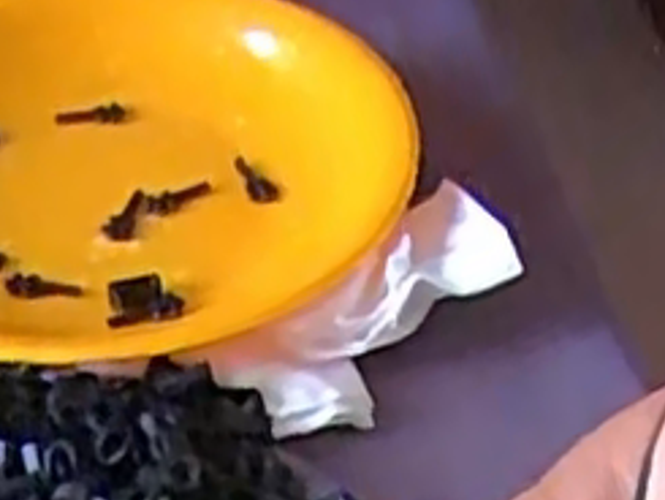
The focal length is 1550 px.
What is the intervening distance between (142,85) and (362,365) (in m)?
0.196

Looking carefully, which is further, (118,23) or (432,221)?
(118,23)

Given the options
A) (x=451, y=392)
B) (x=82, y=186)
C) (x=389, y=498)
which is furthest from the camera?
(x=82, y=186)

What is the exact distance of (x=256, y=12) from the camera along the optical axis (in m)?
0.687

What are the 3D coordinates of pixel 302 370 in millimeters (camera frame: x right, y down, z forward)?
(-11, 43, 543)

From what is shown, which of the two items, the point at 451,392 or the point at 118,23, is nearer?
the point at 451,392

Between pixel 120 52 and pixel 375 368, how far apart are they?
0.213 m

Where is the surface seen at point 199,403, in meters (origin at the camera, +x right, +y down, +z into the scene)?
(-0.045, 0.052, 0.518)

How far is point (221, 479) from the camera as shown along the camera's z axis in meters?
0.487

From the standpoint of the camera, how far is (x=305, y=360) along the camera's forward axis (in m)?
0.548

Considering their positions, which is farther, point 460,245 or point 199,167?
point 199,167

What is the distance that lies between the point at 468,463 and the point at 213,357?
0.318 ft

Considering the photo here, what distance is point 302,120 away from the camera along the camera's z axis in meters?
0.660

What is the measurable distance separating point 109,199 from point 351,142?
10.2 centimetres

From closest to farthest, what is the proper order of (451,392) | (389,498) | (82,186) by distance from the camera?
(389,498), (451,392), (82,186)

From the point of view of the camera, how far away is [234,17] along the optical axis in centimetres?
68.9

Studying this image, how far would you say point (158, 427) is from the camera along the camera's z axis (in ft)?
1.632

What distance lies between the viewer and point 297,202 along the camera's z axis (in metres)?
0.630

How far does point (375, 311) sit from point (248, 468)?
3.53 inches

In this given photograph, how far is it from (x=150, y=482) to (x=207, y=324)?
8.2 cm

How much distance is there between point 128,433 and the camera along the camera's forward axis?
493 mm

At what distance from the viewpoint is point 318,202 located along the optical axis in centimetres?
62.5

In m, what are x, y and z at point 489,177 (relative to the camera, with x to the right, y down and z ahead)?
(0.186, -0.084, 1.842)
